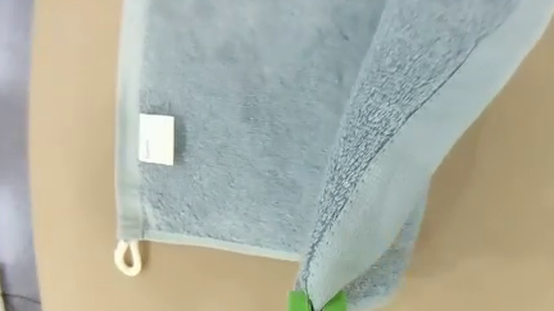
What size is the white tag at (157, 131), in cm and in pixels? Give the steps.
Physical size ≈ 3.2 cm
Edges: (157, 114), (157, 163)
Size in pixels = 163 - 114 = 49 px
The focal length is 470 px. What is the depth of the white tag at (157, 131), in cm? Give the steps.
Distance from the camera = focal length · physical size / size in pixels = 470 · 3.2 / 49 = 30.7 cm
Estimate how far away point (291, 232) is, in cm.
28.4
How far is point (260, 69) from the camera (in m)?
0.263
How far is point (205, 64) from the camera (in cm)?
26.9
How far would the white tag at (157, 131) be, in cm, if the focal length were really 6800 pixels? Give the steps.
Distance from the camera = focal length · physical size / size in pixels = 6800 · 3.2 / 49 = 444.1 cm
